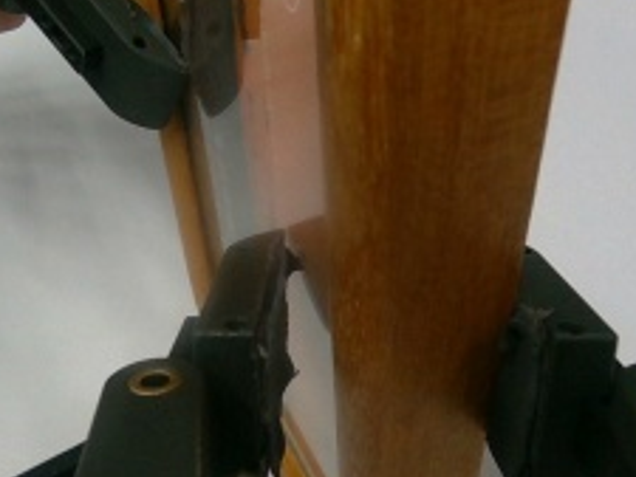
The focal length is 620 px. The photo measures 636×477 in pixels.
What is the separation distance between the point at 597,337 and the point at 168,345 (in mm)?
171

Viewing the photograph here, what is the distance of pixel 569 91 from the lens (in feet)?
0.996

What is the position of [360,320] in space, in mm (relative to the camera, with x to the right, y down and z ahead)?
(5, 9, 67)

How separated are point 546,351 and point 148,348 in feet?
0.556

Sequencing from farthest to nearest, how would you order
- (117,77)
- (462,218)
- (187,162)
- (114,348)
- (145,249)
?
(145,249) → (114,348) → (187,162) → (117,77) → (462,218)

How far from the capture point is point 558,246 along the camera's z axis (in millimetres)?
237

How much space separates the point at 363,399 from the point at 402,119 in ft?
0.116

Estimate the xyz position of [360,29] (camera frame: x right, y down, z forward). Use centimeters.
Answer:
(0.4, -1.8, 5.2)

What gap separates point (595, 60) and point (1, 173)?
0.299m

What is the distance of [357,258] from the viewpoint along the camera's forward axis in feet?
0.207

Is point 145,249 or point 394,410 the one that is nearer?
point 394,410

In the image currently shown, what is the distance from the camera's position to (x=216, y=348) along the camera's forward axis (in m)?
0.071

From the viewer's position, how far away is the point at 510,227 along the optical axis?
2.63 inches

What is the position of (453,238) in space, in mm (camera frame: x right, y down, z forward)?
(14, 0, 64)

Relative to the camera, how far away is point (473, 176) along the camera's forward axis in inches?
2.39

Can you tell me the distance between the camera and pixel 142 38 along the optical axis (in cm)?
14.1

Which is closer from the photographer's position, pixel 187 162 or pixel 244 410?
pixel 244 410

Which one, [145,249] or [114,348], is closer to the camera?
[114,348]

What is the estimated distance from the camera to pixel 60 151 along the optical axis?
11.54 inches

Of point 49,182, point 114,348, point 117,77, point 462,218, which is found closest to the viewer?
point 462,218

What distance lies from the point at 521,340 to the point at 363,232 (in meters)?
0.027

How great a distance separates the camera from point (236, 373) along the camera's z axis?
0.232 feet
